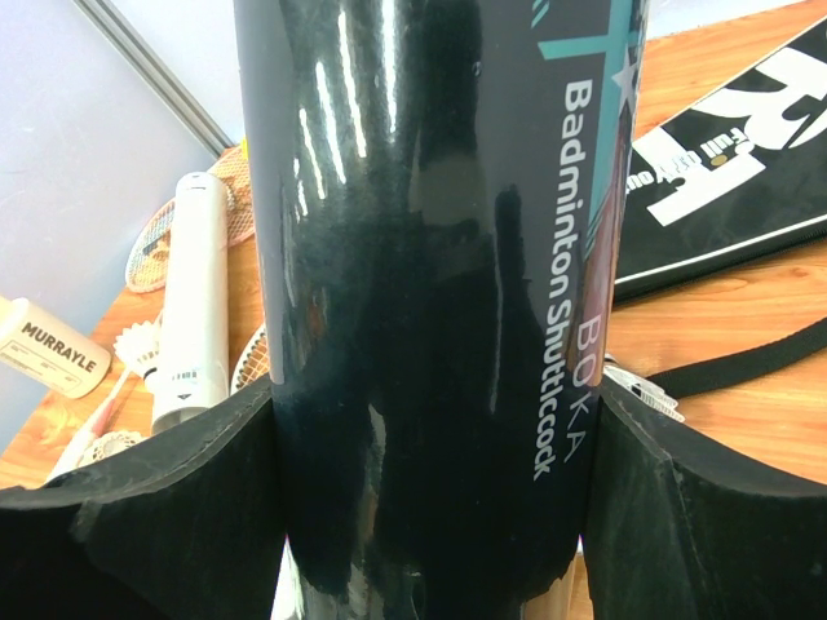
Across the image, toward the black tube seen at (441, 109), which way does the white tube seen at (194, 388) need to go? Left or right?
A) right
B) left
A
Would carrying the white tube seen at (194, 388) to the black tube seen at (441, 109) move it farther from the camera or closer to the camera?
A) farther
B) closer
B
